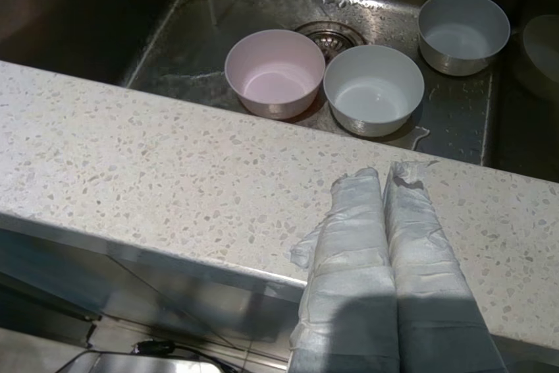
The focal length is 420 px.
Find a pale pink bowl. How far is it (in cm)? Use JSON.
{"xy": [274, 60], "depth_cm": 56.7}
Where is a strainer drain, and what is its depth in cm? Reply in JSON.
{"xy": [335, 37], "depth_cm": 60.5}
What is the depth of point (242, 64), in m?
0.550
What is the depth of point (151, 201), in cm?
24.6
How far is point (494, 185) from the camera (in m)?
0.256
